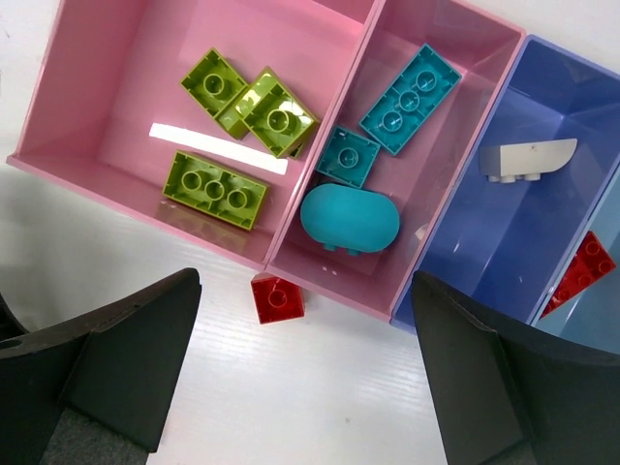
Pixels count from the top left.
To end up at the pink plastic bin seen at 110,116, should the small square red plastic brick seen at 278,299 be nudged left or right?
Left

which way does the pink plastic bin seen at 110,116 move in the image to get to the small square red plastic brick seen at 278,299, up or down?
Down

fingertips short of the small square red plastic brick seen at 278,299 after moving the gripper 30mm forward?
Yes

